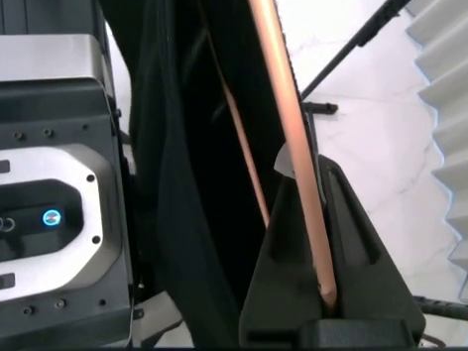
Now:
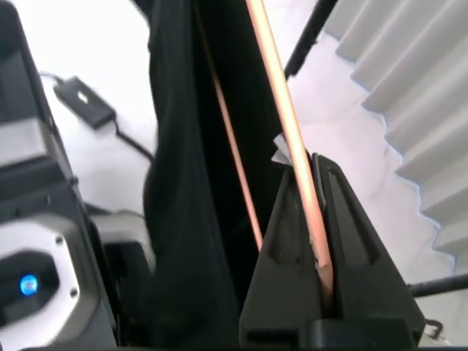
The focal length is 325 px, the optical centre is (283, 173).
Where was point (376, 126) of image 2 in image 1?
[426, 119]
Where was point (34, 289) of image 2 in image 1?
[56, 221]
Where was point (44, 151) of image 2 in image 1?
[90, 73]
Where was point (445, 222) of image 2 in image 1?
out of view
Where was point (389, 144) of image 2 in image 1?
[434, 141]
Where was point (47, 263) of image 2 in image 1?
[74, 200]
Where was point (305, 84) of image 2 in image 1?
[366, 57]
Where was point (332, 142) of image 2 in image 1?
[376, 125]
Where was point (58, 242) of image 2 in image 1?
[89, 180]
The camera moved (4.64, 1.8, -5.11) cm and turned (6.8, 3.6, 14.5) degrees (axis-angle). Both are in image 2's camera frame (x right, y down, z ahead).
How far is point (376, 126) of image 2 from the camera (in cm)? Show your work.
Same point in image 1: (426, 119)
Lens distortion: small
Corrected for the turn = (426, 119) rotated by (-6.8, -3.6, -14.5) degrees = (388, 128)
Shift in x = 388 - 376 = 12 px
Pixels from centre = 388 - 283 = 105 px
Depth = (focal length · move right - pixels from centre · move ahead) / shift = (325 · 4.64 - 105 · (-5.11)) / 12 = (1508 - (-536.55)) / 12 = 2044.55 / 12 = 170.4 cm
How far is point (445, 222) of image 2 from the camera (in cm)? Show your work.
Same point in image 1: out of view, so can't triangulate
Depth by eye ≈ 146.7 cm
